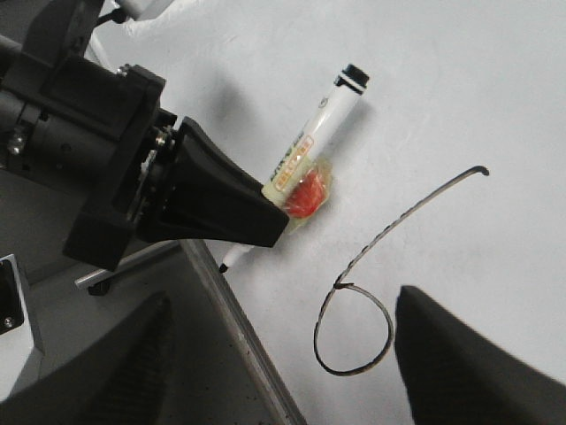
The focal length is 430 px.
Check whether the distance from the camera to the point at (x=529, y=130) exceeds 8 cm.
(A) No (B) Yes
(B)
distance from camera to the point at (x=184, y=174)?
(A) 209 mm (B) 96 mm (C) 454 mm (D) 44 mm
(A)
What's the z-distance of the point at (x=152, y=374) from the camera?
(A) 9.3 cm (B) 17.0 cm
(A)
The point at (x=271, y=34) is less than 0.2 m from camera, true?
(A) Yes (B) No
(B)
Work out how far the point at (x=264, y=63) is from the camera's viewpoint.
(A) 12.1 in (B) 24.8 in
(A)
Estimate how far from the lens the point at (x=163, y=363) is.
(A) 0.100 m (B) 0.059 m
(A)
